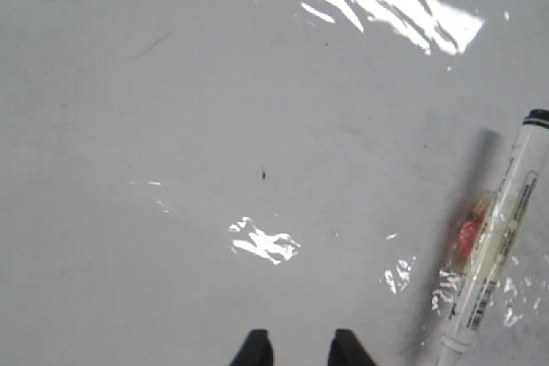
Ignoring sideways offset, the marker is ahead of the fingertips along the tool axis by 121 millimeters.
Taken left-right from the claw, the marker is located 94 millimeters right.
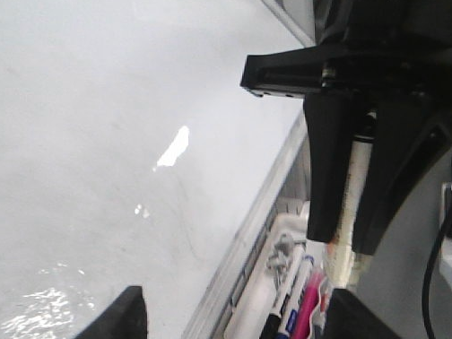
Ignoring sideways offset, the small white tray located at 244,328 is ahead of the fingertips along the tool axis by 312 millimeters.
Taken left-right from the claw, the marker located at 291,312 is located 68 millimeters right.
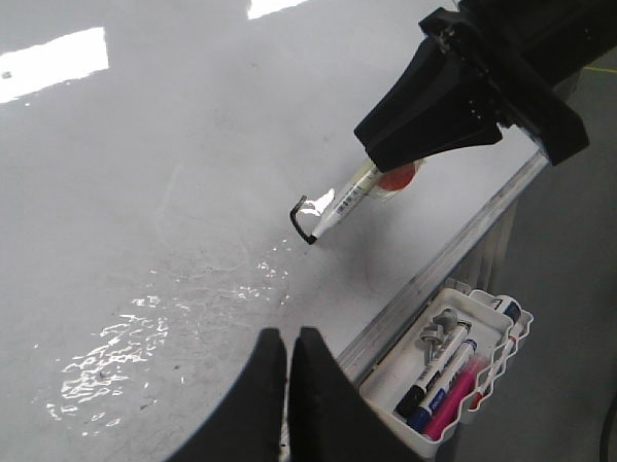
Ignoring sideways offset, the marker located at 418,420 is ahead of the fingertips along the tool axis by 283 millimeters.
Taken left-right from the claw, the marker located at 418,420 is located 126 millimeters right.
